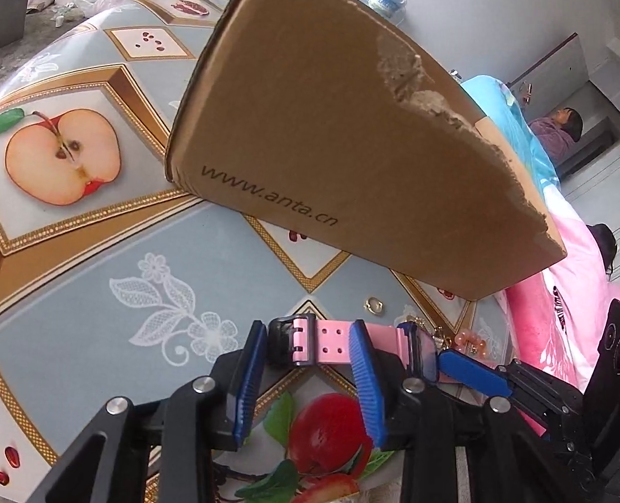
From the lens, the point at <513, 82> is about 176 centimeters away.
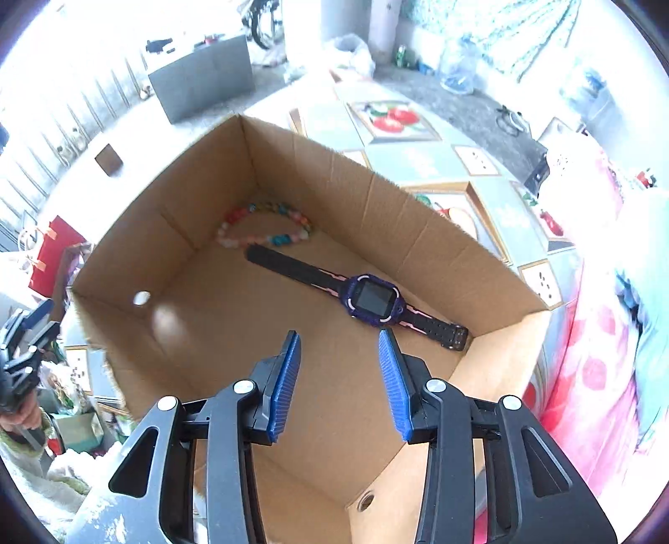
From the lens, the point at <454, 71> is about 113 centimeters away.
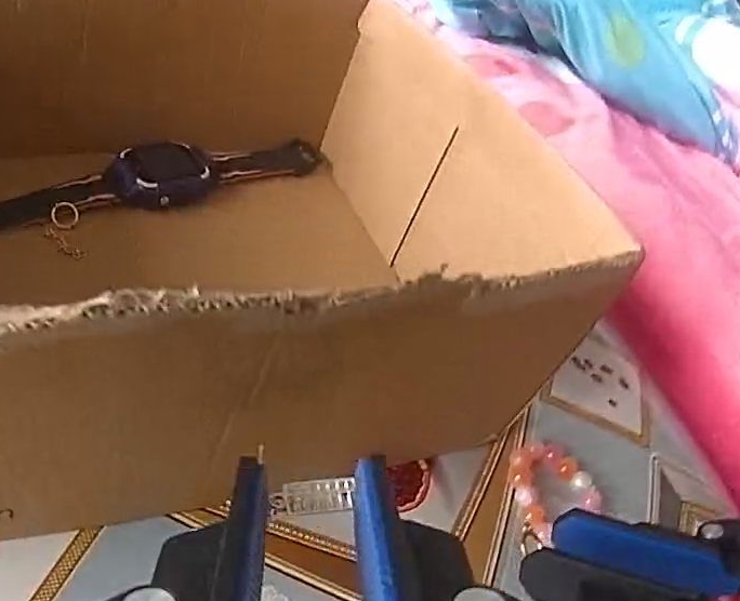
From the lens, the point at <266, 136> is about 38 centimeters away.
